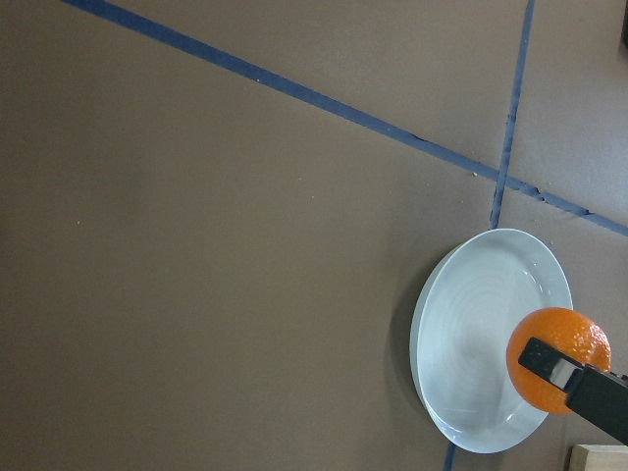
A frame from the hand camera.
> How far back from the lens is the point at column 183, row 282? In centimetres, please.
28.0 cm
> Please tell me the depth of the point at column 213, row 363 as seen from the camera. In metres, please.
0.290 m
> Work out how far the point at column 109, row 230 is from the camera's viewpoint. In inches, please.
10.2 in
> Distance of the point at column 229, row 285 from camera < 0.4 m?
yes
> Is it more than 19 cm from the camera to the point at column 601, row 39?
yes
